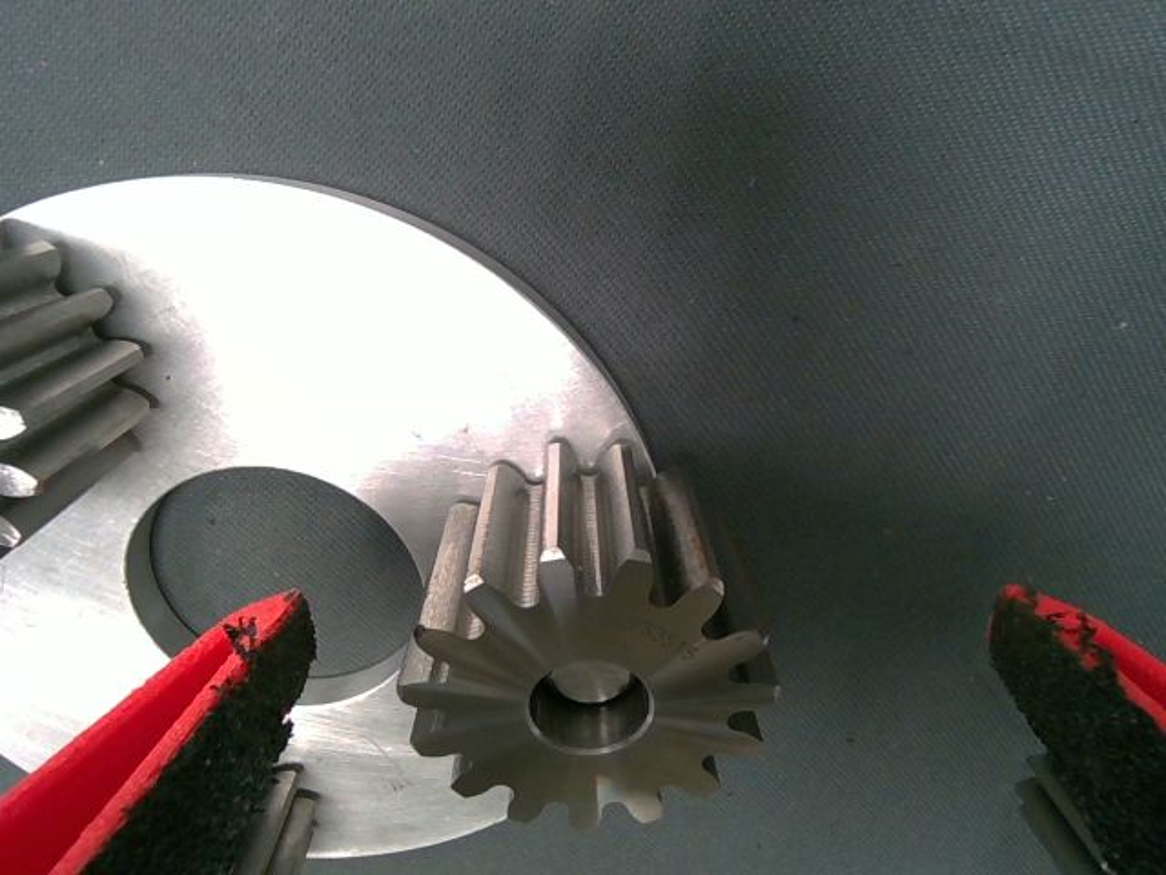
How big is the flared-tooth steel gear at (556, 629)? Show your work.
Actual size ≈ 5.2 cm
Opposite edges: (485, 491), (653, 817)
Size in the image = √((653 − 485)² + (817 − 491)²) = 367 px
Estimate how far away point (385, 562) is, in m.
0.126
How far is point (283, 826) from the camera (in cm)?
13.2
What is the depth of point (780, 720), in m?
0.150
